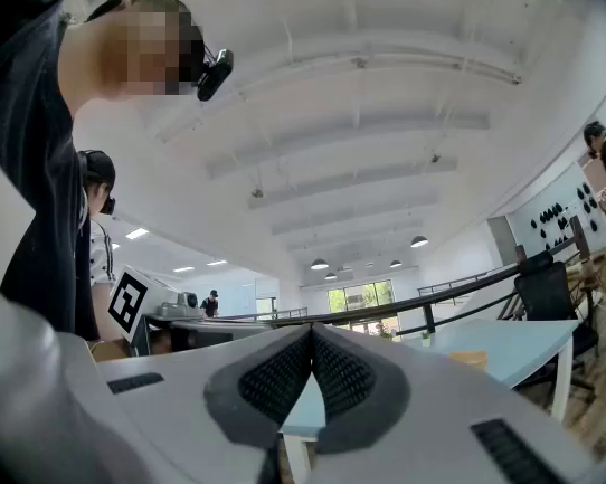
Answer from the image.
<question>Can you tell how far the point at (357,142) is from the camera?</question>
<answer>2.75 metres</answer>
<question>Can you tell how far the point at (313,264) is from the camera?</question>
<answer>4.74 metres</answer>
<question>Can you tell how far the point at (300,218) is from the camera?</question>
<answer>4.87 metres</answer>
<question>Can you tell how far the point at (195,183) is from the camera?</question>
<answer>2.98 metres</answer>
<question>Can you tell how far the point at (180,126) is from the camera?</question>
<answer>1.83 metres</answer>
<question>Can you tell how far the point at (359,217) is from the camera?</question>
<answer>4.83 metres</answer>
